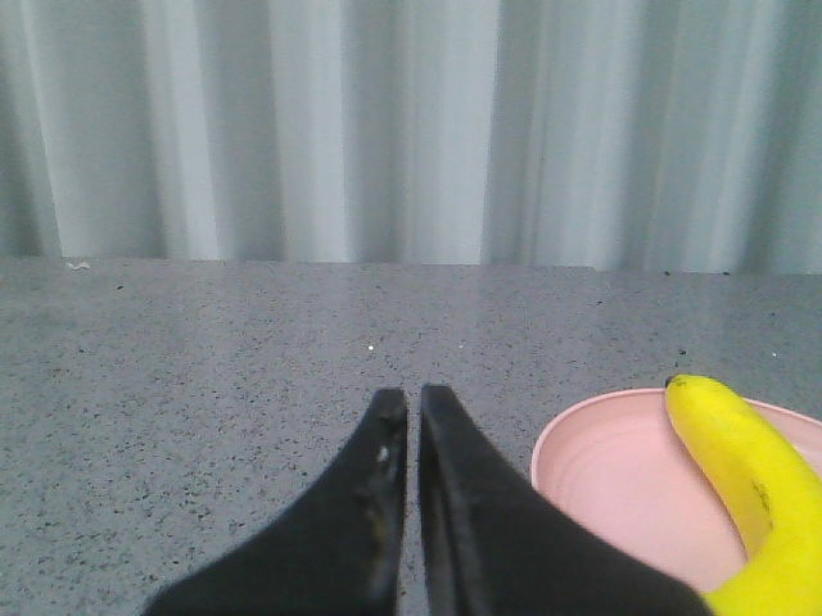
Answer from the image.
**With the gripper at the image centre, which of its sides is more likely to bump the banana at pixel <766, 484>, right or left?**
right

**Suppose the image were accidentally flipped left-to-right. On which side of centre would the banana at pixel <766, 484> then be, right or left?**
left

